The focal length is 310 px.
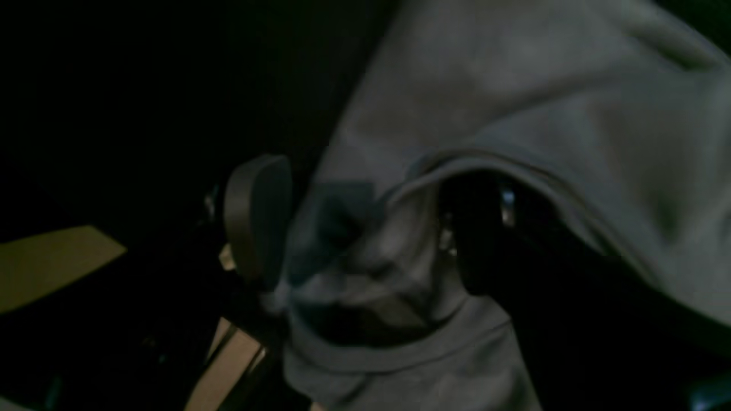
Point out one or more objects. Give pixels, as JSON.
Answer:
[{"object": "T-shirt", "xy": [513, 103]}]

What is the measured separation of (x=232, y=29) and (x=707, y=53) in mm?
202

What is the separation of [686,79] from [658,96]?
1.2cm

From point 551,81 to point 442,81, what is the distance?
0.044m

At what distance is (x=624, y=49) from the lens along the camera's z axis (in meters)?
0.124

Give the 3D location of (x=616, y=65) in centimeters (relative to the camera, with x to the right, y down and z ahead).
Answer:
(10.1, -5.7, 12.5)

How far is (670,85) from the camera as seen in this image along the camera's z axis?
123mm

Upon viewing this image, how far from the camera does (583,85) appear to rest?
12.7 centimetres

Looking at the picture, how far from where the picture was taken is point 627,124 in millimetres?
126

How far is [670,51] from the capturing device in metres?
0.121

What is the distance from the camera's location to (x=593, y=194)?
0.114m

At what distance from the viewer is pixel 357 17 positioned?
0.459 feet

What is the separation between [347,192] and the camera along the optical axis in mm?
141

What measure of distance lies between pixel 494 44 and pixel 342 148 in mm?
77

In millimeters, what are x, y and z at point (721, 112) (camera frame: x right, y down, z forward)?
(139, -37, 120)
